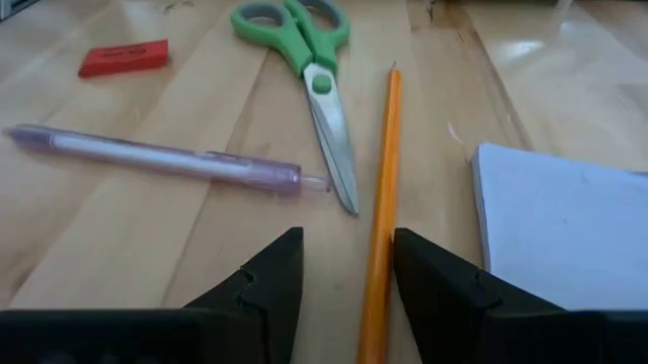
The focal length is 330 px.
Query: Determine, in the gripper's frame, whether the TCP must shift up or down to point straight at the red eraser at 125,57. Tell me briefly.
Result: Move up.
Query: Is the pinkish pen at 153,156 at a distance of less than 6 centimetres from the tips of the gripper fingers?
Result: no
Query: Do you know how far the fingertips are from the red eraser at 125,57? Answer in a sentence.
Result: The distance from the fingertips to the red eraser at 125,57 is 18 centimetres.
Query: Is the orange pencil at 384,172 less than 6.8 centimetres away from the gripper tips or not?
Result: yes
